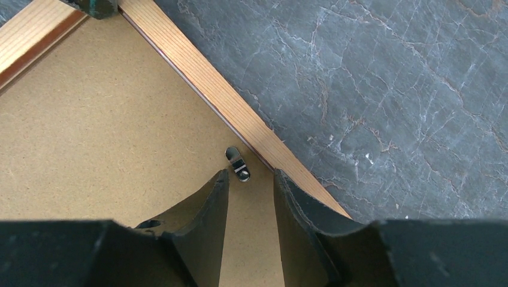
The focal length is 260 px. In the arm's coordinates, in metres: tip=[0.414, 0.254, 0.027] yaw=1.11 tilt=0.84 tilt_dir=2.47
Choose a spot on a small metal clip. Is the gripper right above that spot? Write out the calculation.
Small metal clip: at (233, 155)
Where the gripper would land: (248, 172)
Error right in the picture ≈ -0.009 m
Error up in the picture ≈ 0.010 m
Picture right, in the arm's axes = (cos(yaw), sin(yaw)) = (cos(1.11), sin(1.11)) = (0.445, 0.896)
Picture up, in the arm's axes = (-sin(yaw), cos(yaw)) = (-0.896, 0.445)
Move = error right · picture right + error up · picture up = -0.009 · (0.445, 0.896) + 0.010 · (-0.896, 0.445) = (-0.013, -0.004) m
Target = tip + move = (0.414, 0.254) + (-0.013, -0.004) = (0.401, 0.250) m
Length of the move = √((-0.013)² + (-0.004)²) = 0.014 m
Lined up (within 0.02 m)? 0.014 < 0.02, so yes
